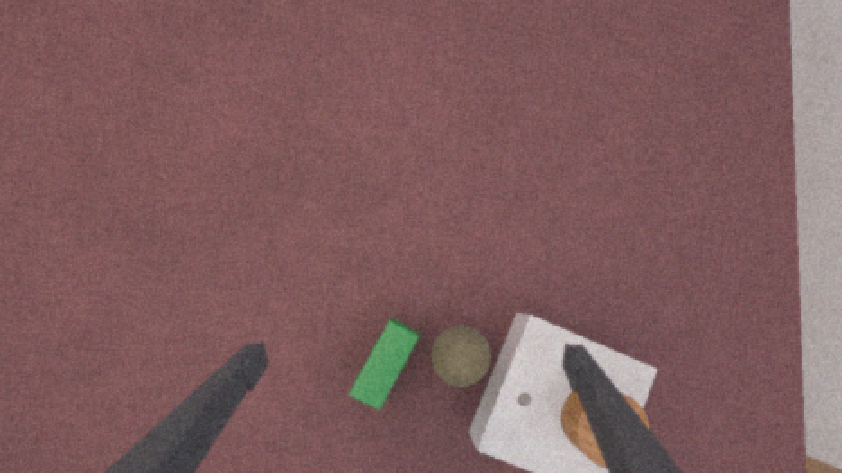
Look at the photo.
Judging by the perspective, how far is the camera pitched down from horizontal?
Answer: Around 81 degrees.
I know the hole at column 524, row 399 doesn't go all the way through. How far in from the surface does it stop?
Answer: Around 9 millimetres.
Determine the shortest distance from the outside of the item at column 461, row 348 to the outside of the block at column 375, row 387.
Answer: Around 12 millimetres.
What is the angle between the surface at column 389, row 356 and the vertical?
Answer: Around 90 degrees.
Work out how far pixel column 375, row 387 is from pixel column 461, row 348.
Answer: Around 64 millimetres.
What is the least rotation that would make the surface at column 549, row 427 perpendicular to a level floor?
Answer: Around 90 degrees.
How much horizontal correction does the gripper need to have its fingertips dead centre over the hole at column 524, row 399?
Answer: Around 92 millimetres.
